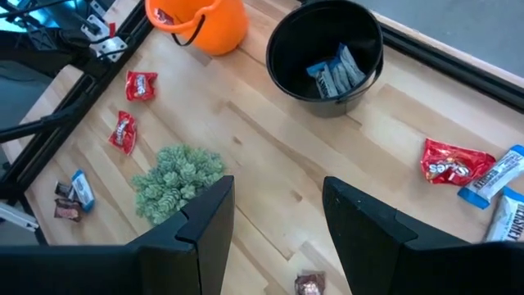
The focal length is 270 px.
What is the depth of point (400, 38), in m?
0.401
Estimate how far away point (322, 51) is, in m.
0.437
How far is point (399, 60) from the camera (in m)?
0.411
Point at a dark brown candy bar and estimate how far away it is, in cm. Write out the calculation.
Position in the image: (309, 283)
Endpoints: (295, 283), (324, 283)
Size in the image = 324 - 295 = 29 px
Physical size ≈ 4.1 cm
Distance from the camera = focal length * physical size / size in the image = 270 * 4.1 / 29 = 38.2 cm
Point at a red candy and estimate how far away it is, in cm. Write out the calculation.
Position in the image: (141, 79)
Endpoints: (125, 85), (153, 86)
Size in the image = sqrt((153 - 125)^2 + (86 - 85)^2) = 28 px
Physical size ≈ 6.1 cm
Distance from the camera = focal length * physical size / size in the image = 270 * 6.1 / 28 = 58.8 cm
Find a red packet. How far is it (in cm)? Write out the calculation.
Position in the image: (123, 138)
Endpoints: (119, 148), (131, 116)
Size in the image = sqrt((131 - 119)^2 + (148 - 116)^2) = 34 px
Physical size ≈ 7.3 cm
Distance from the camera = focal length * physical size / size in the image = 270 * 7.3 / 34 = 58.0 cm
